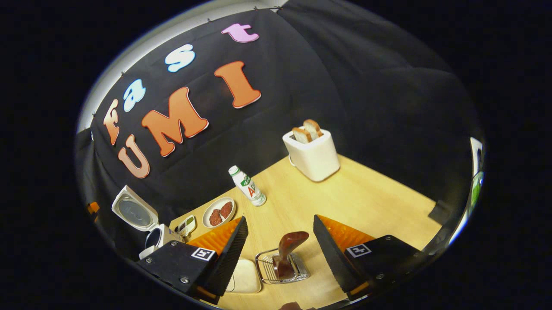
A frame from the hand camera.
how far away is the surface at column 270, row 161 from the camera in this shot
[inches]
around 31.6 in
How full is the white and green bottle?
Can't tell, it looks opaque.
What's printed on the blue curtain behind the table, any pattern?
The curtain is black, not blue, with colorful letters on it.
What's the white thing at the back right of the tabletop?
It's a toaster with bread sticking out of the top.
